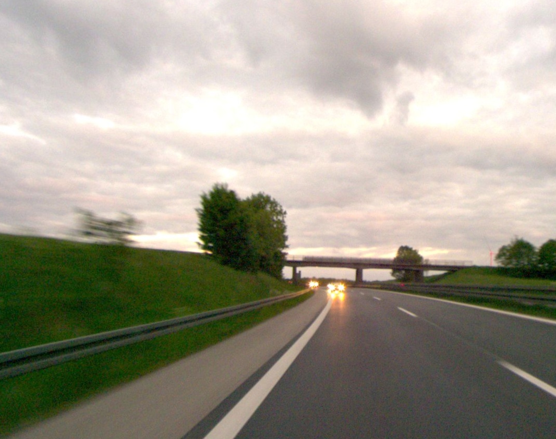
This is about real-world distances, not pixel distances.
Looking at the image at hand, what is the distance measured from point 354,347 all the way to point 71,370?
6.36m

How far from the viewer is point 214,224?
46.4 meters

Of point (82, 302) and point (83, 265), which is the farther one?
point (83, 265)

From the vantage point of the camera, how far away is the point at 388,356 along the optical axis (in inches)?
392

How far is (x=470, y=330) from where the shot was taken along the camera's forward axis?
13.7m

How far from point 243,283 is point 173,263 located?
875 cm

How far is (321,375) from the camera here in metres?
8.11

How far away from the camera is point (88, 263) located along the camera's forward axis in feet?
64.8

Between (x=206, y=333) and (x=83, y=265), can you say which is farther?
(x=83, y=265)

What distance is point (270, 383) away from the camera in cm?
766

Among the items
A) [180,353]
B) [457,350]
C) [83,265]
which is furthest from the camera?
[83,265]

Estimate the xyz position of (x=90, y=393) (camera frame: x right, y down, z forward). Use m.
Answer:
(-2.69, 2.59, 7.30)

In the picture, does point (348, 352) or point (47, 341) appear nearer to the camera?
point (348, 352)

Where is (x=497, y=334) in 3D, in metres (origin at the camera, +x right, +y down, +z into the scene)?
(6.36, 3.25, 12.52)

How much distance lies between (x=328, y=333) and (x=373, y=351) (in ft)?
13.2

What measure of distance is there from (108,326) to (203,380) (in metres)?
6.13

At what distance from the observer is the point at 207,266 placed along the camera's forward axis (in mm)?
34983

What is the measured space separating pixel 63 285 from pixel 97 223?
4.06m

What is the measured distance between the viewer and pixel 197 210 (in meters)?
47.5

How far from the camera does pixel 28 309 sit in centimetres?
1221

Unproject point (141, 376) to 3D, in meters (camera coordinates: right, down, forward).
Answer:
(-2.31, 2.77, 8.58)

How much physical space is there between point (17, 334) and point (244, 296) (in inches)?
817

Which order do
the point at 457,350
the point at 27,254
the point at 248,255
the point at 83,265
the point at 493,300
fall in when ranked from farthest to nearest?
the point at 248,255
the point at 493,300
the point at 83,265
the point at 27,254
the point at 457,350
